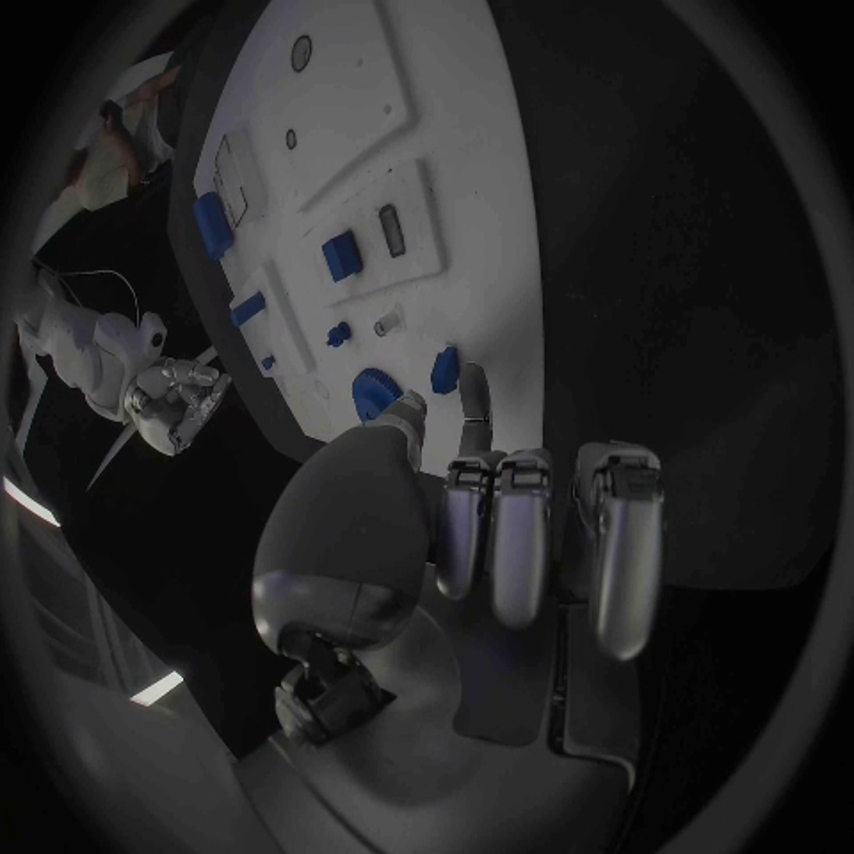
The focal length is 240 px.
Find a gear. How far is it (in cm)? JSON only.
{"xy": [372, 388], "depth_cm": 20.9}
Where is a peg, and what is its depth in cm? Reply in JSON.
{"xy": [447, 370], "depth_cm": 14.7}
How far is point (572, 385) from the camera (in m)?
0.134
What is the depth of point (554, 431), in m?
0.159
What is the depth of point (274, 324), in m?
0.229
